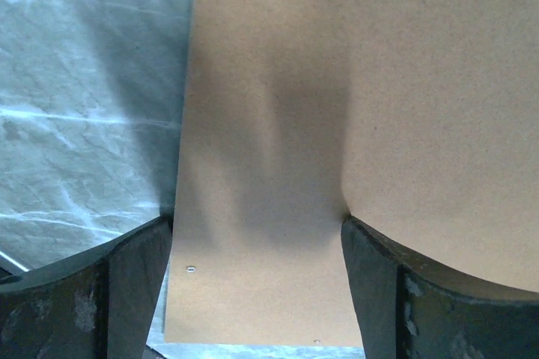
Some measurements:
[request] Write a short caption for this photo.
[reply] Gripper over a flat brown panel
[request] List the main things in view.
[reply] Two dark gripper fingers, brown panel, wrinkled pale sheet
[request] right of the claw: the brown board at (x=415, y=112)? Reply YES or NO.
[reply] YES
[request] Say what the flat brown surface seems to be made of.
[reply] Cardboard or fibreboard
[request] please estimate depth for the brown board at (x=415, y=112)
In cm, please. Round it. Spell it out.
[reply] eleven centimetres
